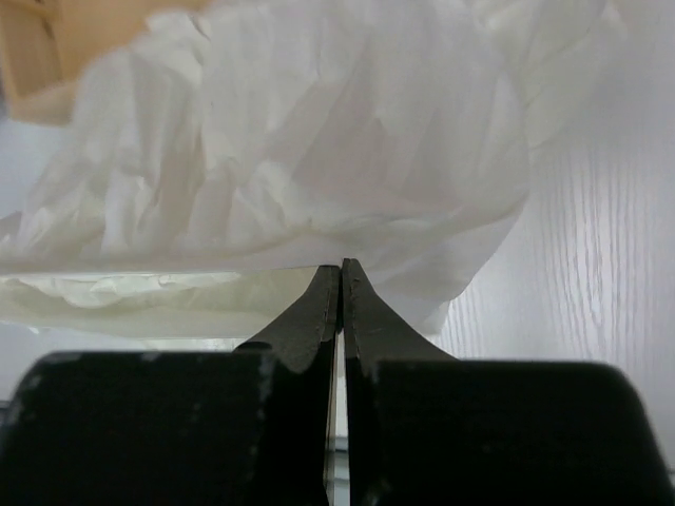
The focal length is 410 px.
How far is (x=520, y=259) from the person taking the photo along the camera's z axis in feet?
0.970

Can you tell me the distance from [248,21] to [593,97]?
24.1 cm

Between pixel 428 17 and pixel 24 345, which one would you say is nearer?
pixel 428 17

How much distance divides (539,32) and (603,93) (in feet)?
0.199

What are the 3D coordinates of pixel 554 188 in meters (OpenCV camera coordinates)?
(0.144, -0.034, 0.285)

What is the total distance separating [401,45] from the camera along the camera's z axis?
27.4 centimetres

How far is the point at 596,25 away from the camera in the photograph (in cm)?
26.3

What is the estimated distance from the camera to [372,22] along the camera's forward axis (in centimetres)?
27.7

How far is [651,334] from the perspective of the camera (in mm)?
273

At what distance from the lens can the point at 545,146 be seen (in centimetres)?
28.3

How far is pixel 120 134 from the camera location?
334 millimetres

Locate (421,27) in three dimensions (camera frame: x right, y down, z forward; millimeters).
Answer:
(51, -133, 269)

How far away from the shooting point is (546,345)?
0.965 feet

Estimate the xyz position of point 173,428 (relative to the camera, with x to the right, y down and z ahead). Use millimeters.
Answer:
(-15, 17, 37)

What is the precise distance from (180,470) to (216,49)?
335 mm

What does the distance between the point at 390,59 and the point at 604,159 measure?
0.155 meters

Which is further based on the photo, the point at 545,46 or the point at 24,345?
the point at 24,345

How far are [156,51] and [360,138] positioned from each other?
0.603 ft

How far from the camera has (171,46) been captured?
1.083 ft

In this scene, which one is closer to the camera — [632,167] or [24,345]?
[632,167]

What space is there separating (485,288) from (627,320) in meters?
0.092
